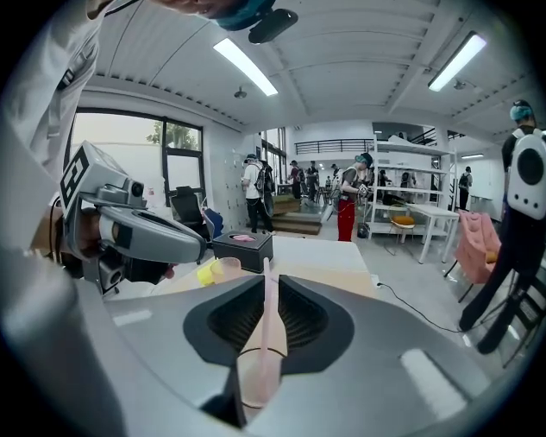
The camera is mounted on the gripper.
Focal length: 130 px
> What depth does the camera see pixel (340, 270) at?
I'd estimate 16.2in.
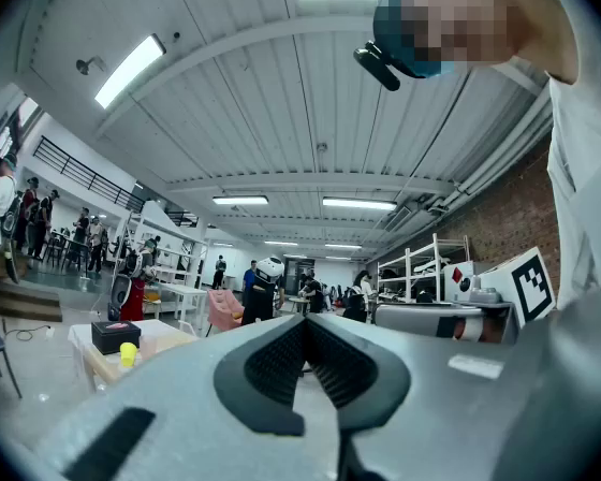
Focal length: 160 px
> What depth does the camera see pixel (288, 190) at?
I'd estimate 122.3in.
